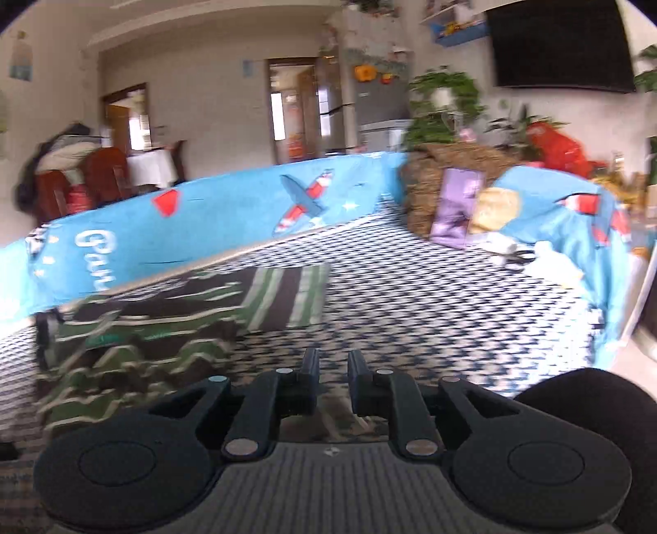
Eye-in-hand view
**Quick one: depth of the point at column 180, row 161, in cm?**
About 201.7 centimetres.

**Quick one: depth of the point at column 452, row 432, in cm?**
About 6.6 centimetres.

**Quick one: depth of the point at column 105, row 401, in cm?**
About 25.4 centimetres.

